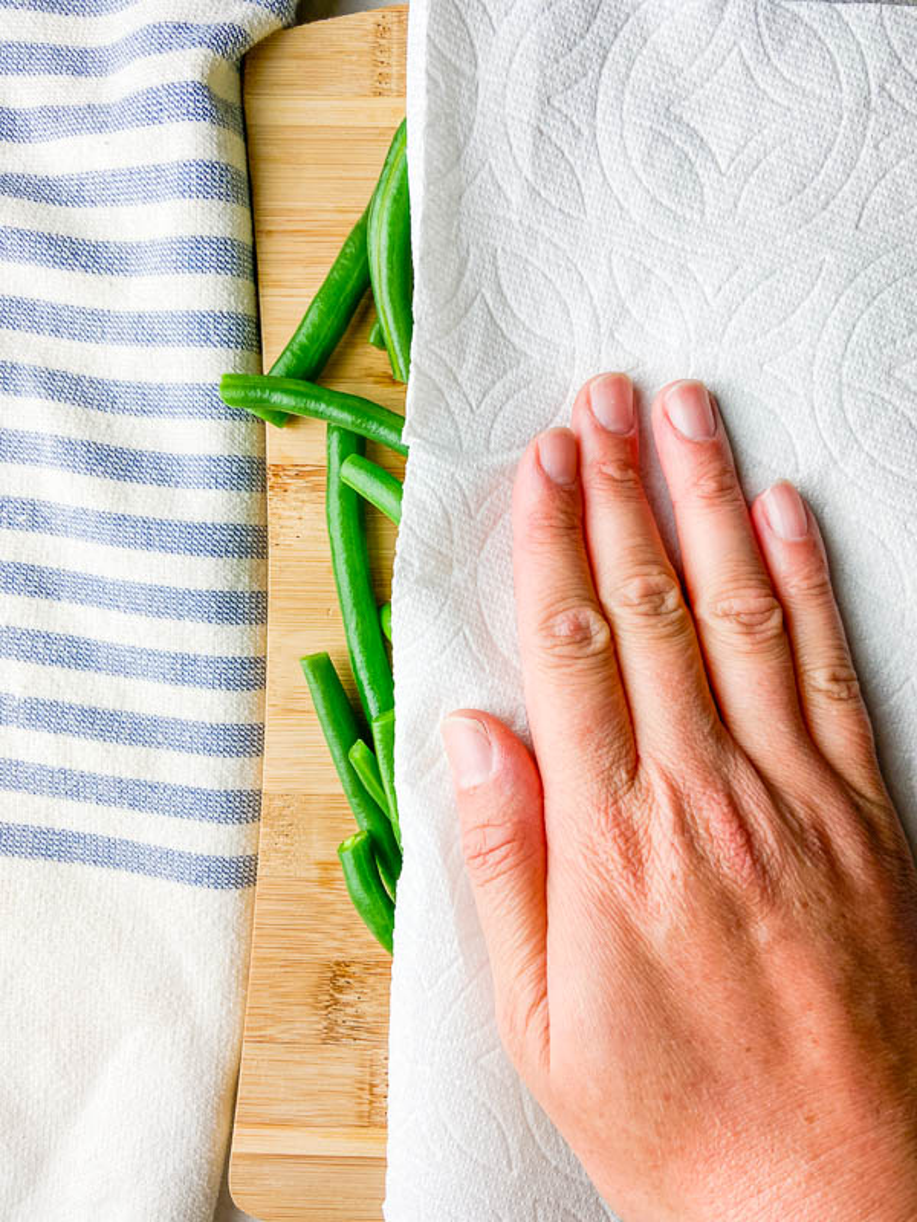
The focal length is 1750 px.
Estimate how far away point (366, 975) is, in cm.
38.3
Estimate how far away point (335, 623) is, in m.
0.386
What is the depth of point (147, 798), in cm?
40.2
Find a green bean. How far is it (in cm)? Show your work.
Position in the image: (356, 578)
Edge pixels: (332, 425), (375, 715)
Size in pixels = √((375 − 332)² + (715 − 425)²) = 293 px
True size ≈ 6.3 cm
Depth = focal length × true size ÷ size in pixels = 1750 × 6.3 ÷ 293 = 37.6 cm
